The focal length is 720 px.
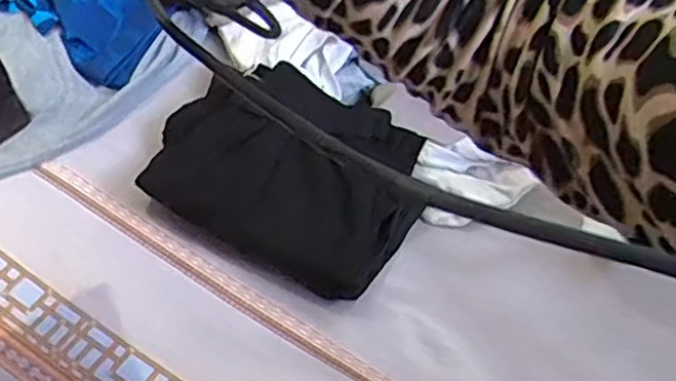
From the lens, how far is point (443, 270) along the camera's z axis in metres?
0.76

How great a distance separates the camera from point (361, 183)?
76.5 cm

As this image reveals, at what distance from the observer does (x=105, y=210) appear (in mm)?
749

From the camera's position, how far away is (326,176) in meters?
0.77

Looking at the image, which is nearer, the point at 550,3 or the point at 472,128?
the point at 550,3

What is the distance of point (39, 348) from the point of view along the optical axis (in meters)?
0.65

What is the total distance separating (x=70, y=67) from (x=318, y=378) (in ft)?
1.51

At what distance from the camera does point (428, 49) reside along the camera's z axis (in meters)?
0.32

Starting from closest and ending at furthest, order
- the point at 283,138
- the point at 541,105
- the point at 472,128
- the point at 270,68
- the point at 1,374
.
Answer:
the point at 541,105
the point at 472,128
the point at 1,374
the point at 283,138
the point at 270,68

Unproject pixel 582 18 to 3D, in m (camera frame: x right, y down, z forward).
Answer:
(0.099, -0.070, 0.296)

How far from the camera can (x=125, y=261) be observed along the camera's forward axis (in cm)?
71.6

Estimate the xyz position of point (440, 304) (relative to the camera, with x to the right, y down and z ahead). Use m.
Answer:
(0.102, 0.113, 0.732)

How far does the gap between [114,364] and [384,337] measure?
10.02 inches

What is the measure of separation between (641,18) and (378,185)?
491 millimetres

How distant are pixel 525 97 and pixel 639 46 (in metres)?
0.05

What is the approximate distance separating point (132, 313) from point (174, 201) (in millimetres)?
126

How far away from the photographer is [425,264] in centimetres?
76.6

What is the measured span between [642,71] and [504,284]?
0.49 meters

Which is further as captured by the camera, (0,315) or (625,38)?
(0,315)

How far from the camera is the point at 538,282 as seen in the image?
747 mm

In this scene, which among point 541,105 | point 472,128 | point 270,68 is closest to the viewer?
point 541,105

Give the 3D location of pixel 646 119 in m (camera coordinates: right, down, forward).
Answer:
(0.115, -0.027, 0.277)

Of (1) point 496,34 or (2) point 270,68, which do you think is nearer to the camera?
(1) point 496,34
